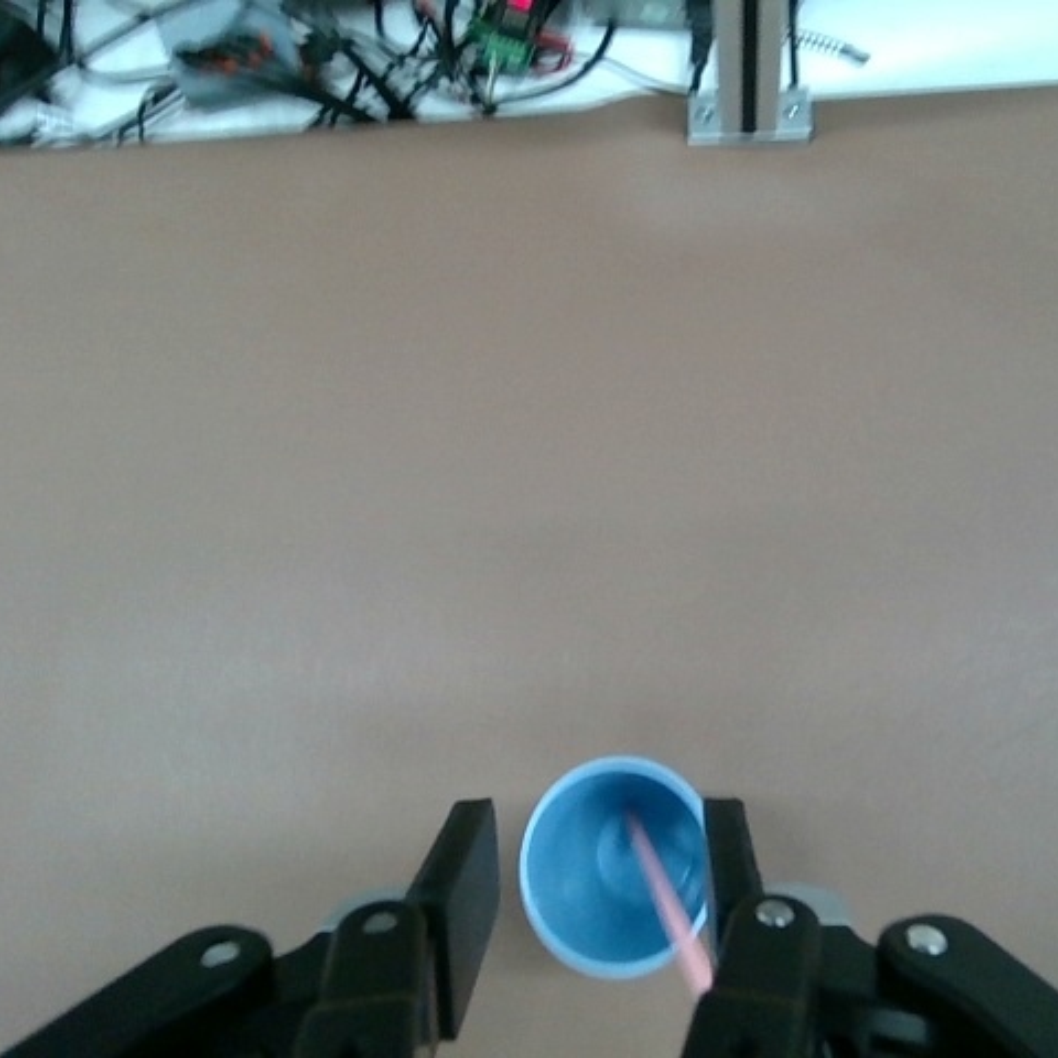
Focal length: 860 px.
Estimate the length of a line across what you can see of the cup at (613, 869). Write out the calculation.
Real size ≈ 8.1 cm
Endpoints: (613, 757), (613, 977)
Apparent size = 977 - 757 = 220 px
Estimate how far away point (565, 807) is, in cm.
36.6
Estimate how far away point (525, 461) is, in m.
0.500
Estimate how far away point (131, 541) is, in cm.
50.9
